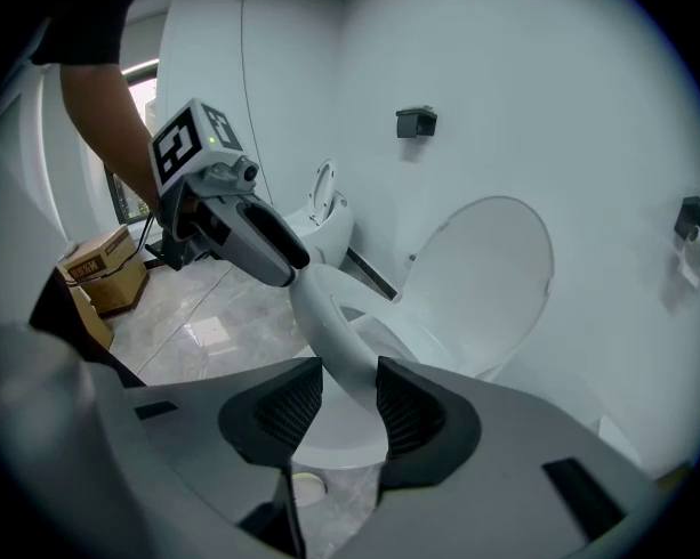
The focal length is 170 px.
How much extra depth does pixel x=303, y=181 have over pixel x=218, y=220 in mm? 1369 millimetres more distance.
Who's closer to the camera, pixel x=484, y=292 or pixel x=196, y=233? The closer one is pixel x=196, y=233.
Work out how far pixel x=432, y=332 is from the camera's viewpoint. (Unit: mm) Roughly 466 millimetres from the viewpoint.
